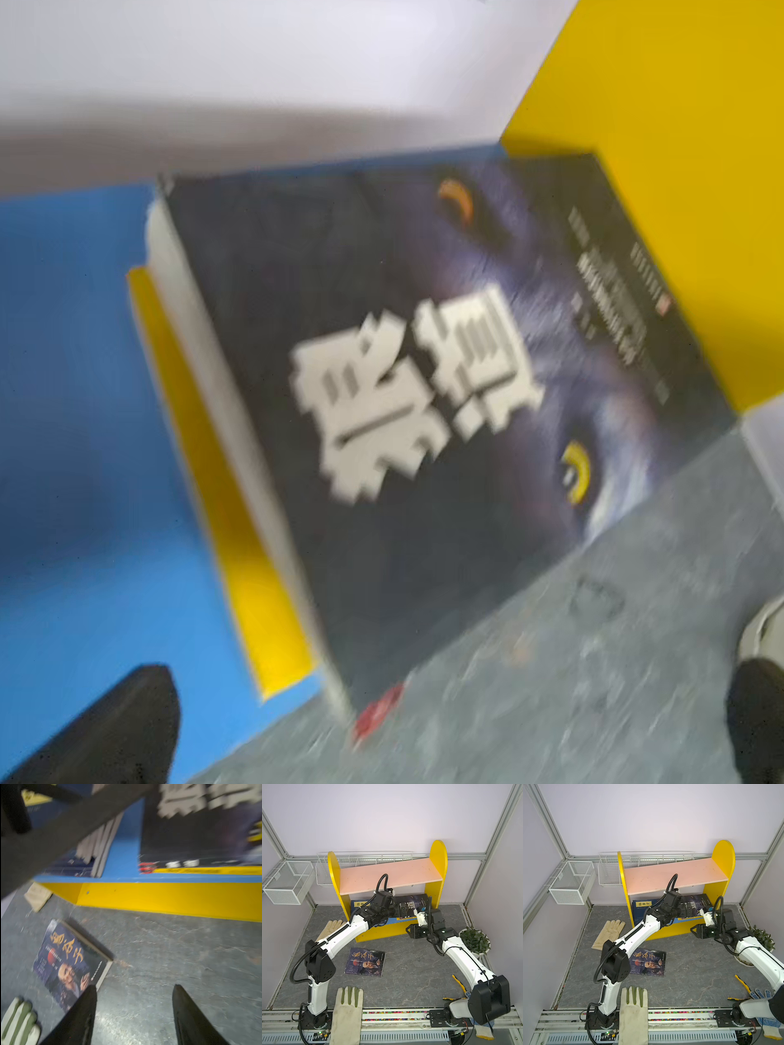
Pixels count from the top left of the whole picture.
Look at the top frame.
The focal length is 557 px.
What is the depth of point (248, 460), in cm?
15.8
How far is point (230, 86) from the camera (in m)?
0.351
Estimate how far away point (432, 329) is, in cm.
19.3
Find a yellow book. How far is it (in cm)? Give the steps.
Location: (223, 478)
Edge pixels: (144, 266), (289, 687)
Apparent size = sqrt((289 - 144)^2 + (687 - 266)^2) = 445 px
Real size: about 14.9 cm
Distance = focal length * real size / apparent size = 557 * 14.9 / 445 = 18.7 cm
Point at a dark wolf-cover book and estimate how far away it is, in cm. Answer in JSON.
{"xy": [413, 375], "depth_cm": 18.4}
